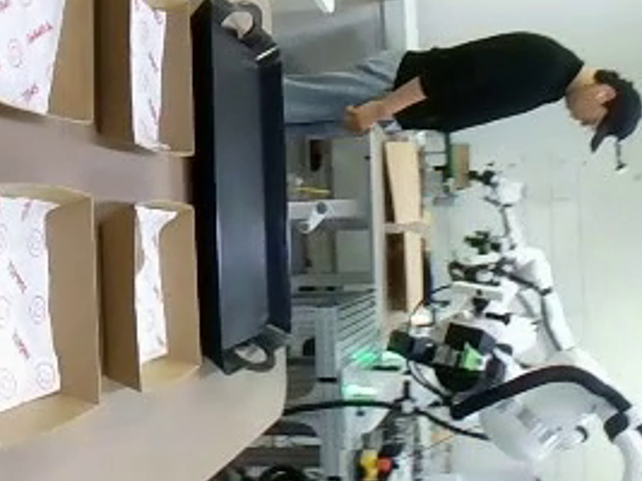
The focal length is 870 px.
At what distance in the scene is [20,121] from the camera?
52.8cm

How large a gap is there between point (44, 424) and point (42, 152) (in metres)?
0.18

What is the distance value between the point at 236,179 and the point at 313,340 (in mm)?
1737

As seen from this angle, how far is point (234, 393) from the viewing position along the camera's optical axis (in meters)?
0.94

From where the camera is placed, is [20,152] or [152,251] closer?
[20,152]

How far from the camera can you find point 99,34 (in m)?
0.63

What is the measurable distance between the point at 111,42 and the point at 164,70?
0.381 ft

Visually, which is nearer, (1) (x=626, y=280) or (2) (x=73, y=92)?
(2) (x=73, y=92)

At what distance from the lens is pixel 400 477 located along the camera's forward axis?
297.7cm

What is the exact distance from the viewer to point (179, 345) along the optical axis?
0.78 metres

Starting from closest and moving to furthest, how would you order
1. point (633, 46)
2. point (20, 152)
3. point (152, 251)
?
point (20, 152)
point (152, 251)
point (633, 46)

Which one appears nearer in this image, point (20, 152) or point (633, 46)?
point (20, 152)

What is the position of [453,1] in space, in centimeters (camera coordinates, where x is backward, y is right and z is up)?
(-486.6, 76.5, 138.0)

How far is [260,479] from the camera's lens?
9.028ft

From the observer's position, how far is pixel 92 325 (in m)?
0.57

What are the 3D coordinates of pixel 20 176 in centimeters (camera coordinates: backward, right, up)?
(-52.8, -19.0, 4.1)

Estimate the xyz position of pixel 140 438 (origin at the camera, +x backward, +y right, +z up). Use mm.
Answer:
(-688, -147, -162)

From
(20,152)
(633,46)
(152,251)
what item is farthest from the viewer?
(633,46)

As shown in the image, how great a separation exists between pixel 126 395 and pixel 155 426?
6.4 cm

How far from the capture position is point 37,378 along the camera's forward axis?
537mm

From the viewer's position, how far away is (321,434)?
2.54 meters

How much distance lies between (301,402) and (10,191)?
83.04 inches

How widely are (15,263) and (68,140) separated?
11.4 centimetres
